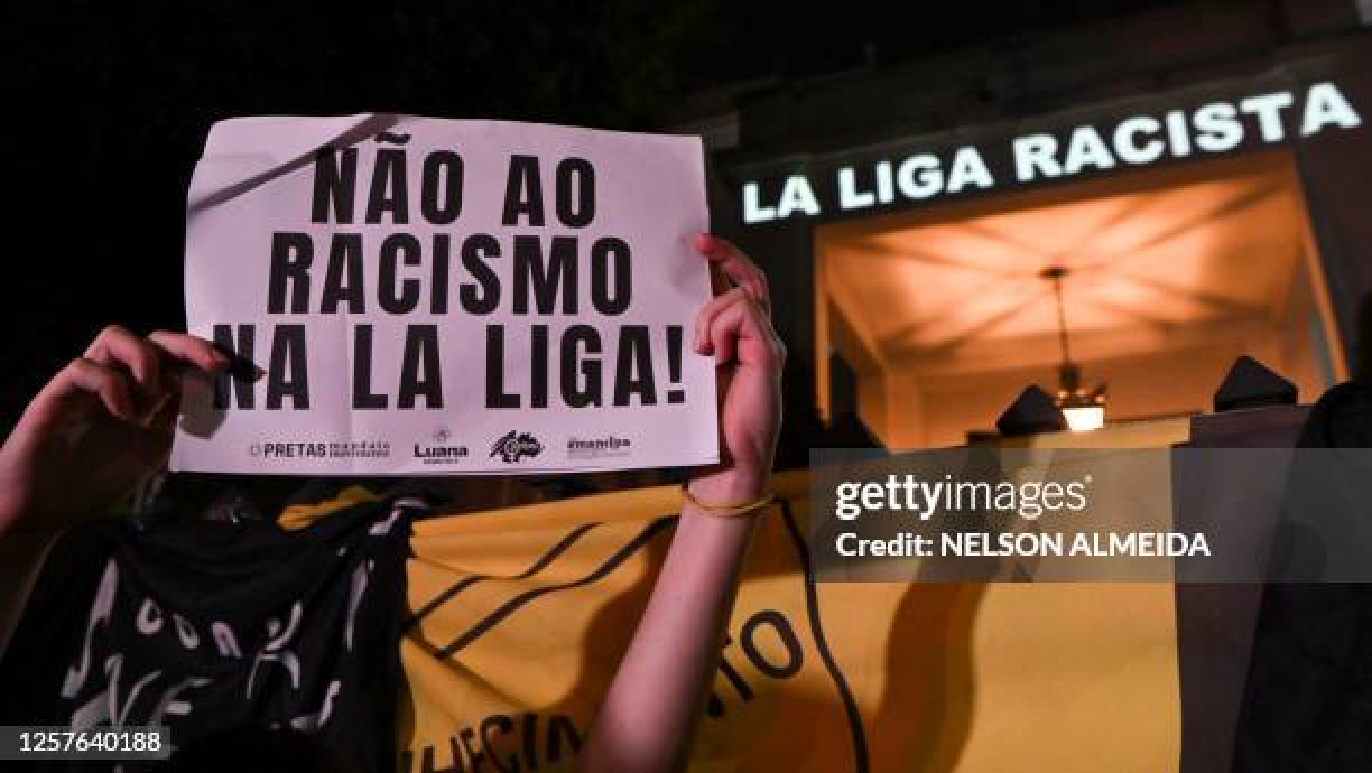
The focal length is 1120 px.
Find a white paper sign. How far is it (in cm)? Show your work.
Position in the image: (447, 299)
Endpoints: (187, 294), (702, 303)
Size in pixels = √((702 - 187)² + (303 - 294)²) = 515 px
Physical size ≈ 37.7 cm
Distance from the camera = focal length · physical size / size in pixels = 1120 · 37.7 / 515 = 82.0 cm
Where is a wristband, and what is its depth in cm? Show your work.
Position in the image: (727, 507)
Endpoints: (682, 498), (770, 503)
Size in pixels = √((770 - 682)² + (503 - 498)²) = 88 px
Physical size ≈ 6.5 cm
Distance from the camera = focal length · physical size / size in pixels = 1120 · 6.5 / 88 = 82.7 cm
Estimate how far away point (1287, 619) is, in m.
0.77
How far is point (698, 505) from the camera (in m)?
0.85
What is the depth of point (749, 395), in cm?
83.4
